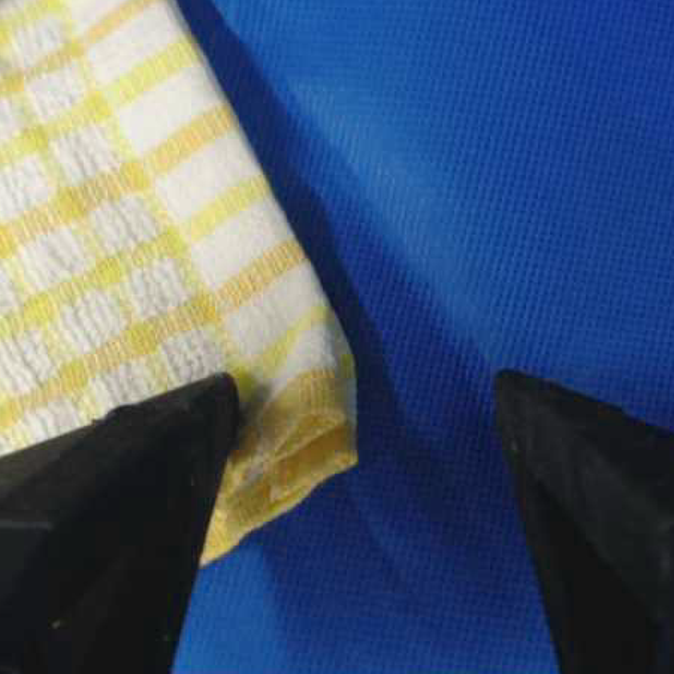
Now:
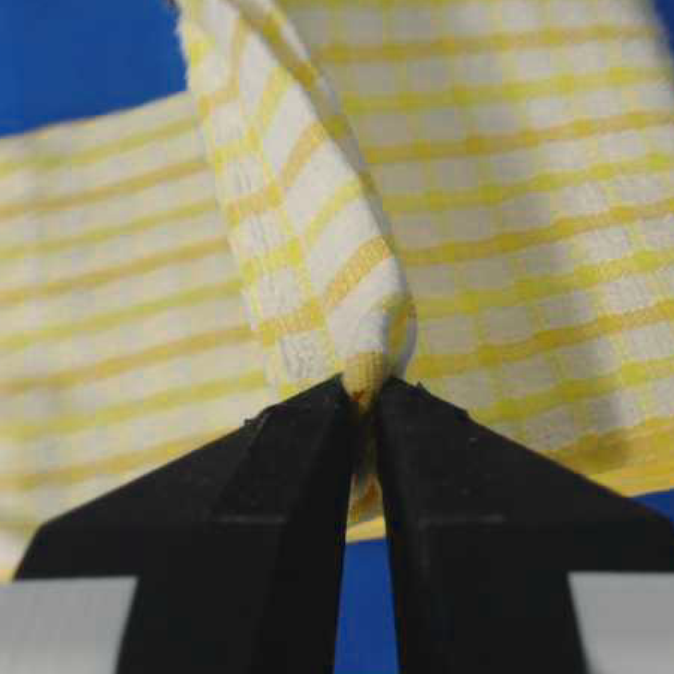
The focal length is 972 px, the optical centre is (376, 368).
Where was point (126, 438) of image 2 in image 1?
out of view
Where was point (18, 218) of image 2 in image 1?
out of view
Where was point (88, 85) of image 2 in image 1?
out of view
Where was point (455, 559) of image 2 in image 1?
on the gripper
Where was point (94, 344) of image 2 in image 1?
out of view
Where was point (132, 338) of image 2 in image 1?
out of view
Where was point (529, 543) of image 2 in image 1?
on the gripper
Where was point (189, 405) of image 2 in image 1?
out of view
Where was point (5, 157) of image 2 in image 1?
out of view
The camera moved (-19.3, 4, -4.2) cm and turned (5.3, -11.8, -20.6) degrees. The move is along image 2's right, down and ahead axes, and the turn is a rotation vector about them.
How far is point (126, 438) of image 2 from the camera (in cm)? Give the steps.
Same point in image 1: out of view, so can't triangulate
Depth by eye ~ 25.8 cm
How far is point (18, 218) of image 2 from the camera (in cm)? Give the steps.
Same point in image 1: out of view, so can't triangulate
Depth by eye ~ 28.7 cm
